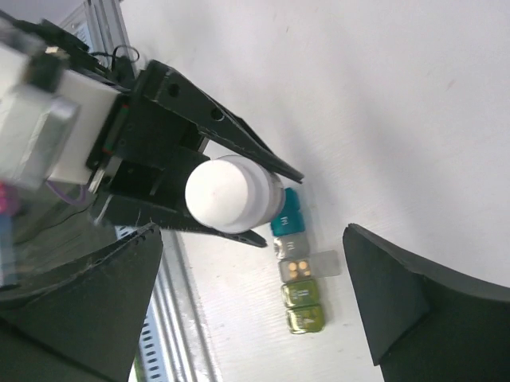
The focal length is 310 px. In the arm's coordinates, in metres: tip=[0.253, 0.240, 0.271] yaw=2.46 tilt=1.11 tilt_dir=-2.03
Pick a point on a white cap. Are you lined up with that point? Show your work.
White cap: at (233, 195)
Where the gripper would land if lowered straight down: (338, 242)
Offset right in the picture ~ -0.019 m
Offset up in the picture ~ 0.020 m
Picture right, in the arm's axes = (cos(yaw), sin(yaw)) = (cos(2.46), sin(2.46)) = (-0.777, 0.630)
Picture up, in the arm's axes = (-sin(yaw), cos(yaw)) = (-0.630, -0.777)
Move = offset right * picture right + offset up * picture up = -0.019 * (-0.777, 0.630) + 0.020 * (-0.630, -0.777) = (0.002, -0.028) m
Target = tip + move = (0.253, 0.240) + (0.002, -0.028) = (0.255, 0.212) m
Length of the move = sqrt(0.002**2 + (-0.028)**2) = 0.028 m
Lined up (within 0.02 m)? 0.028 >= 0.02, so no
